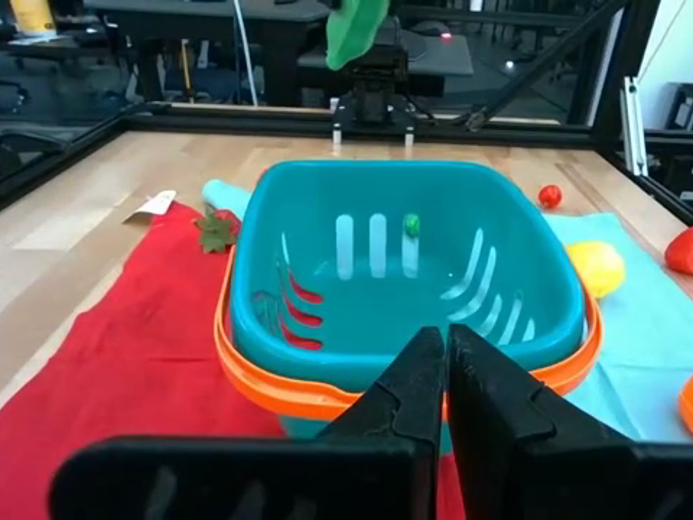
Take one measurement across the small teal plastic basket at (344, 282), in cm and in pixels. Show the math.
Physical span ≈ 15.3 cm
Opposite edges: (234, 275), (575, 275)
Span in the image = 575 - 234 = 341 px
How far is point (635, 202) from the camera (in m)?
0.56
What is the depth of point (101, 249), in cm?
38.8
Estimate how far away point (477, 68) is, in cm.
98.7
